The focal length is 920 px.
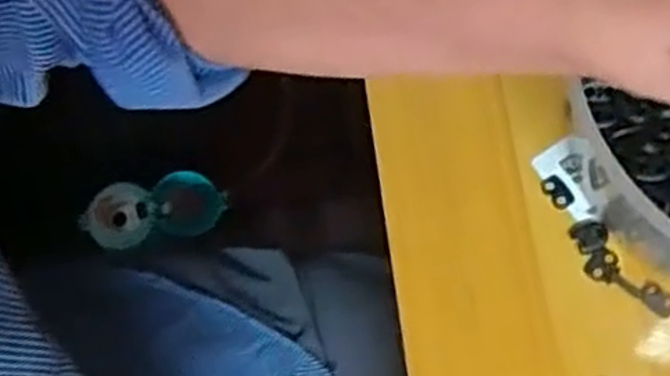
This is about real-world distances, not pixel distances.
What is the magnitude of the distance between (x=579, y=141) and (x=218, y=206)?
394 millimetres

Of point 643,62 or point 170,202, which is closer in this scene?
point 643,62

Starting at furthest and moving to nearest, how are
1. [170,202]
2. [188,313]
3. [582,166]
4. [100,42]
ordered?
[170,202] > [188,313] > [582,166] > [100,42]

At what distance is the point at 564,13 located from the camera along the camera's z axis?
264mm

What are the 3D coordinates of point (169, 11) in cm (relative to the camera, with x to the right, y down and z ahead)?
(-5.8, -6.1, 33.3)

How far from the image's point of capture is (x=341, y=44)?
32.1 cm

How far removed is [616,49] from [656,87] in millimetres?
16

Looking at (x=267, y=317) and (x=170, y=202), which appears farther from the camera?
(x=170, y=202)

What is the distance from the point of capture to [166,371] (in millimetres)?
564

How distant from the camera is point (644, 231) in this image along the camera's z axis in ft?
1.556

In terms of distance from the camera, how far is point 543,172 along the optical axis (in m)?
0.499

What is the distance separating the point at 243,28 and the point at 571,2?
0.121m

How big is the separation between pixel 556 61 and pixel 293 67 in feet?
0.349

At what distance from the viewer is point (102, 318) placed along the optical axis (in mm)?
575

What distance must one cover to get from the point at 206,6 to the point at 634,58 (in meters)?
0.147

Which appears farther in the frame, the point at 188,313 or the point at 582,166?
the point at 188,313

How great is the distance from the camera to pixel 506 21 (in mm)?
277

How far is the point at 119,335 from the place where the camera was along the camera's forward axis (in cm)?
57.0

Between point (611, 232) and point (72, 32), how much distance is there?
29.3cm

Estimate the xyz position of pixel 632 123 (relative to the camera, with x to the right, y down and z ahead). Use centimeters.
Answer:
(15.5, -3.3, 48.9)

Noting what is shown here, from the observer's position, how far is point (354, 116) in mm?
782

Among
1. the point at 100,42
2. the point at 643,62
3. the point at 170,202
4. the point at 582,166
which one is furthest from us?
the point at 170,202

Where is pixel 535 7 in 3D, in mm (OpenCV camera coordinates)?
(57, -50, 268)
